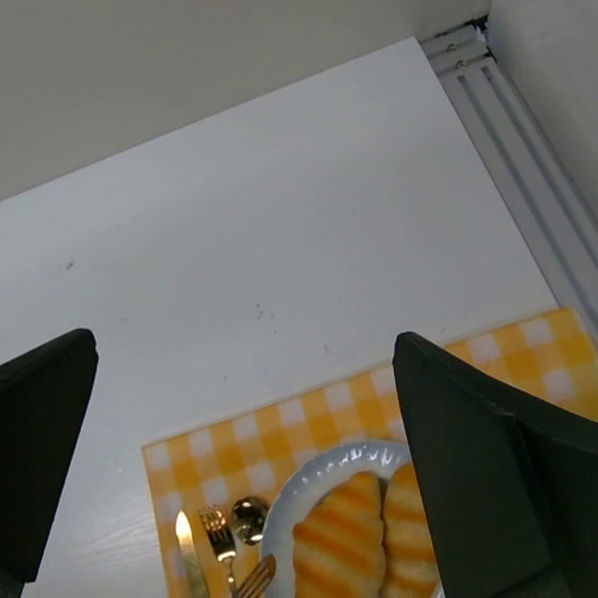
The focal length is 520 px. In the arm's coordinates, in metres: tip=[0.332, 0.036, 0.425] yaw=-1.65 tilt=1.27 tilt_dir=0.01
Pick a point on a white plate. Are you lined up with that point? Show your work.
White plate: at (334, 466)
Spot straight below the gripper: (369, 443)
Gap right in the picture ≈ -0.034 m
Gap up in the picture ≈ -0.019 m
Picture right, in the arm's axes = (cos(yaw), sin(yaw)) = (cos(-1.65), sin(-1.65)) = (-0.079, -0.997)
Picture up, in the arm's axes = (-sin(yaw), cos(yaw)) = (0.997, -0.079)
Move = gap right · picture right + gap up · picture up = -0.034 · (-0.079, -0.997) + (-0.019) · (0.997, -0.079) = (-0.016, 0.035) m
Target = tip + move = (0.332, 0.036) + (-0.016, 0.035) = (0.316, 0.071) m
Length of the move = √((-0.016)² + 0.035²) = 0.038 m
Lined up (within 0.02 m)? 0.038 ≥ 0.02, so no
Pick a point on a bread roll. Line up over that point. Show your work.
Bread roll: at (337, 557)
Spot straight below the gripper: (369, 443)
Gap right in the picture ≈ -0.028 m
Gap up in the picture ≈ -0.089 m
Picture right, in the arm's axes = (cos(yaw), sin(yaw)) = (cos(-1.65), sin(-1.65)) = (-0.079, -0.997)
Picture up, in the arm's axes = (-sin(yaw), cos(yaw)) = (0.997, -0.079)
Move = gap right · picture right + gap up · picture up = -0.028 · (-0.079, -0.997) + (-0.089) · (0.997, -0.079) = (-0.087, 0.035) m
Target = tip + move = (0.332, 0.036) + (-0.087, 0.035) = (0.245, 0.071) m
Length of the move = √((-0.087)² + 0.035²) = 0.094 m
Lined up already (within 0.02 m)? 0.094 ≥ 0.02, so no
